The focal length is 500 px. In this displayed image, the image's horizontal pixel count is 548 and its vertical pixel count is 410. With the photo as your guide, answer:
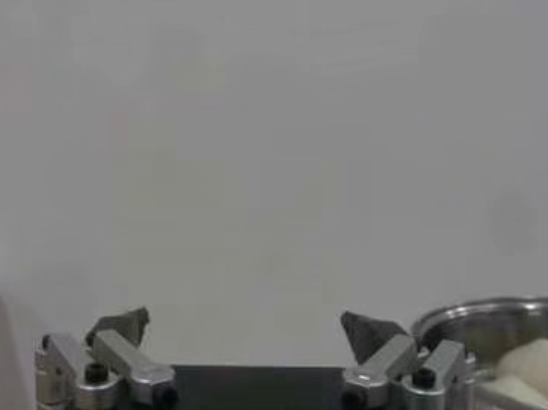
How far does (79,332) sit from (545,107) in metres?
0.697

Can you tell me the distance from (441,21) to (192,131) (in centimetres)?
35.1

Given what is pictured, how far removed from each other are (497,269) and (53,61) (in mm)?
658

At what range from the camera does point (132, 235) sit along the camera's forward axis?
2.209 ft

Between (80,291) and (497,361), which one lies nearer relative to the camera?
(497,361)

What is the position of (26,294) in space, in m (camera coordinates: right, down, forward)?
(-0.354, 0.129, 0.679)

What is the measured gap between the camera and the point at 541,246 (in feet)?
2.255

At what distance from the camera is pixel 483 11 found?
2.139ft

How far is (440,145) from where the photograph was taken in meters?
0.669

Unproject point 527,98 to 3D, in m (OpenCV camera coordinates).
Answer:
(0.323, -0.137, 0.665)

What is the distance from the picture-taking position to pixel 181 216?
2.204 ft

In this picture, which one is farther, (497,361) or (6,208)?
(6,208)

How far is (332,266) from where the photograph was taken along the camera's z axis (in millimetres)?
685

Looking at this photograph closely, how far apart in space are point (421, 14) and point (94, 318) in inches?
23.73

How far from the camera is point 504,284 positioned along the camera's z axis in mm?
693

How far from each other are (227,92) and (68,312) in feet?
1.250

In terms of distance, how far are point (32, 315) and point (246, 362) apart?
0.314m

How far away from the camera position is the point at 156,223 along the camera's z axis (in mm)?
672

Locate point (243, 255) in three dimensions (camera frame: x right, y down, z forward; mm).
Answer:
(-43, 69, 680)

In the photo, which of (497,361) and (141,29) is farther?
(141,29)

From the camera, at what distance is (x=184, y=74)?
650 mm
